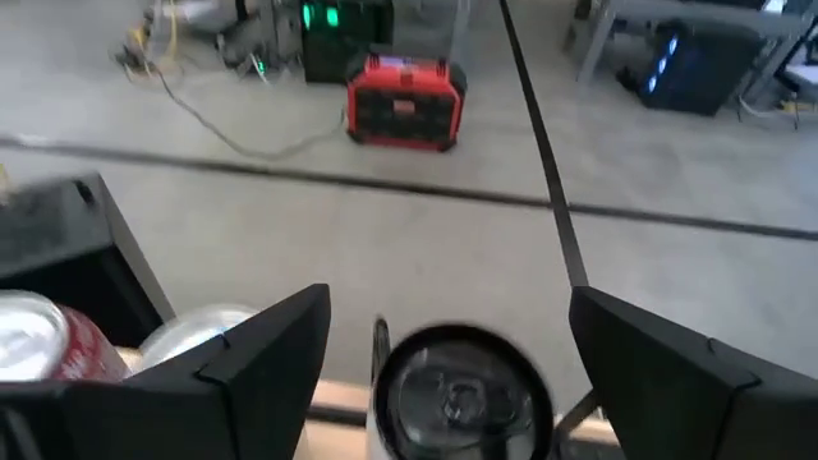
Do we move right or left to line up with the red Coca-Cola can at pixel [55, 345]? Left.
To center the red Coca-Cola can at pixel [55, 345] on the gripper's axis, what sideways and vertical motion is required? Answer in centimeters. You'd move 14.9 cm left and 4.1 cm down.
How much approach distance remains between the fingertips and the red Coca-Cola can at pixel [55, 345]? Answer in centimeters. Something like 3.7 cm.
